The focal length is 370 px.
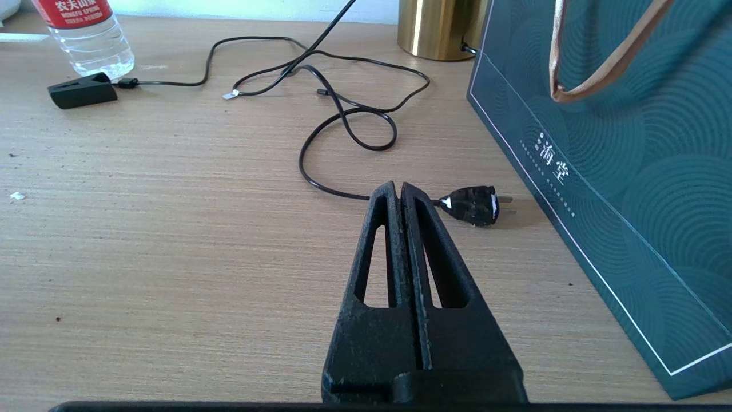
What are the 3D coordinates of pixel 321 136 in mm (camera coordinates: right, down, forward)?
(-48, -72, 376)

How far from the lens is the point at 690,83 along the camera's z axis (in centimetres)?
18.0

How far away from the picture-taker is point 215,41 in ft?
1.691

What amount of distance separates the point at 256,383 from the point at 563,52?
0.297 metres

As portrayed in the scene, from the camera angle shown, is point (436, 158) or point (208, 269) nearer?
point (208, 269)

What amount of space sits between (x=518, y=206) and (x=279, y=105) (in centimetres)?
27.2

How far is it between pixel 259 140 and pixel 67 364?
0.762 feet

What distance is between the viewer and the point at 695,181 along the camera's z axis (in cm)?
18.5

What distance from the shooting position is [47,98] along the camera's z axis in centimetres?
41.4

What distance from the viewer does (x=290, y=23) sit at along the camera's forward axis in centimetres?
56.1

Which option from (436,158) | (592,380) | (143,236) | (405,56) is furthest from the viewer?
(405,56)

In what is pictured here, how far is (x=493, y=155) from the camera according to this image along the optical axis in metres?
0.362

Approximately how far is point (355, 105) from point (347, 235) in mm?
184

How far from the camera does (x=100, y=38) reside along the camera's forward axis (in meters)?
0.409

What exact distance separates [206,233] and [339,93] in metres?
0.229

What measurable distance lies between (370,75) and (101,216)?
0.324 metres

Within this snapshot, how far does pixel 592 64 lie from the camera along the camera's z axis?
0.773 ft

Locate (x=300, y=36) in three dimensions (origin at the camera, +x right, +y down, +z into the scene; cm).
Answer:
(-9.8, -24.7, 53.1)

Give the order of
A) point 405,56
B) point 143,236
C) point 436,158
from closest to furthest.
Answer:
point 143,236
point 436,158
point 405,56

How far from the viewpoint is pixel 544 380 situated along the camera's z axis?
0.730ft

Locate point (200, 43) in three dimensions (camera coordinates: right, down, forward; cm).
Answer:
(-23.5, -22.9, 51.2)

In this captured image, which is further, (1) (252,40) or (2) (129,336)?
(1) (252,40)
